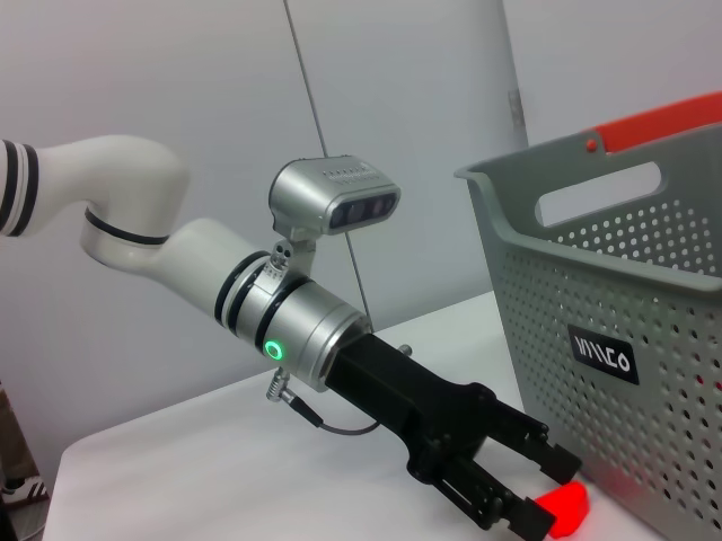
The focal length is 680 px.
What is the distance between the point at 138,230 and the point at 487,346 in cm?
36.1

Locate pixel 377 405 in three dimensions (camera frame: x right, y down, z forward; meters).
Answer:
(0.006, 0.080, 0.413)

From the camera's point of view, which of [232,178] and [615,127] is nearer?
[615,127]

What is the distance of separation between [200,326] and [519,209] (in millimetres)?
414

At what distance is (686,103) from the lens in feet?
1.776

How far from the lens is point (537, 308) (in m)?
0.413

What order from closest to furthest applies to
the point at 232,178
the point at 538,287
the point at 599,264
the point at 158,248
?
the point at 599,264, the point at 538,287, the point at 158,248, the point at 232,178

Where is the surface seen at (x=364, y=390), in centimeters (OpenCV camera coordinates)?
(-0.1, 7.2, 41.7)

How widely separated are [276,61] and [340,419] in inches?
15.50

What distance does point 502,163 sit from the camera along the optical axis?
0.502m

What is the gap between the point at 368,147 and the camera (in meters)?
0.792

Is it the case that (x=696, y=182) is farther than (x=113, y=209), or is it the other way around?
(x=696, y=182)

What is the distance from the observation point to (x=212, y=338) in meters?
0.781

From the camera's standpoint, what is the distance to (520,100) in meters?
0.820

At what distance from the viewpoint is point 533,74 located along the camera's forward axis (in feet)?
2.626

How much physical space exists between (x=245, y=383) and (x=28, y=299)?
241mm

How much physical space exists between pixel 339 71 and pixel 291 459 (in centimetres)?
43.2

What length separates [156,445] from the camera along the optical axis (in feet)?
2.143

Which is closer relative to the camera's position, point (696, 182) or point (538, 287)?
point (538, 287)

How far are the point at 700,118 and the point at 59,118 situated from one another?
0.593 meters

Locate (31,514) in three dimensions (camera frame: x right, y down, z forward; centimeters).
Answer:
(-94.5, 67.8, 193.7)

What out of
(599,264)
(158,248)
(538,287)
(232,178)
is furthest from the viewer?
(232,178)

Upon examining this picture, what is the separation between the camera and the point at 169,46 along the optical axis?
0.711m
